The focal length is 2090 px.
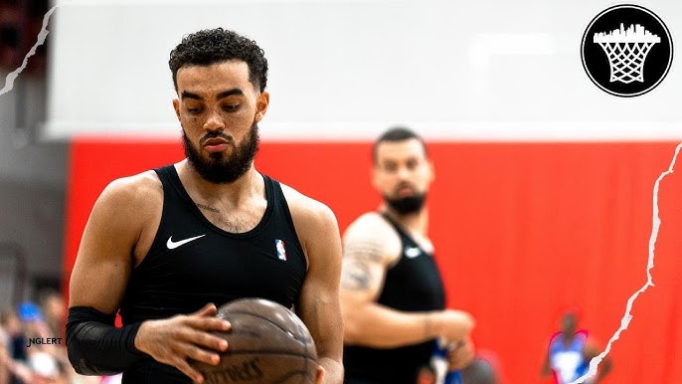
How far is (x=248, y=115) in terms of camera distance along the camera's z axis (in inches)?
185

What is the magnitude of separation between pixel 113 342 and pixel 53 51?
11.1m

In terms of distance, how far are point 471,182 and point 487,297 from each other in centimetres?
77

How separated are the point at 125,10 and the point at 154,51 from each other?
1.34 feet

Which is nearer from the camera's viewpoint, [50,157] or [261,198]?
[261,198]

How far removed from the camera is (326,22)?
14.2 m

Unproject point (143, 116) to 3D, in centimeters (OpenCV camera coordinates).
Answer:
(-139, -53, 1478)

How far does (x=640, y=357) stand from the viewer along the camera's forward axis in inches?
452

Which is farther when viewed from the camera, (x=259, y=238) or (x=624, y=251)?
(x=624, y=251)

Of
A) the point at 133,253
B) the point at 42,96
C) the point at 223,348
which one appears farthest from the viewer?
the point at 42,96

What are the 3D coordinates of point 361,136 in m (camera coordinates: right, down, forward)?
(0.14, -0.37, 14.09)

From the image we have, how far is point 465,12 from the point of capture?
45.3ft

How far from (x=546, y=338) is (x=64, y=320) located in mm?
3378

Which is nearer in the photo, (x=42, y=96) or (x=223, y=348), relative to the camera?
(x=223, y=348)

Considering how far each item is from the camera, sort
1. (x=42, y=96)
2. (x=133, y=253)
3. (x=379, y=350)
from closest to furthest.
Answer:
(x=133, y=253) < (x=379, y=350) < (x=42, y=96)

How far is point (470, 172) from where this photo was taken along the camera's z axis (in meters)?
13.5

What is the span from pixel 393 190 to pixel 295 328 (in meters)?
5.42

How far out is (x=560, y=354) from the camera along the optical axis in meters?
12.6

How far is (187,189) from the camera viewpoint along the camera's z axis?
4.74 metres

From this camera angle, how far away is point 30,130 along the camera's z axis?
2039 cm

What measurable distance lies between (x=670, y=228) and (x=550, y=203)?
1768mm

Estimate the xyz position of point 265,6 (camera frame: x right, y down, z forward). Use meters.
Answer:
(-0.50, -1.24, 14.05)

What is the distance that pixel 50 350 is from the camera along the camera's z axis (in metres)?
12.4
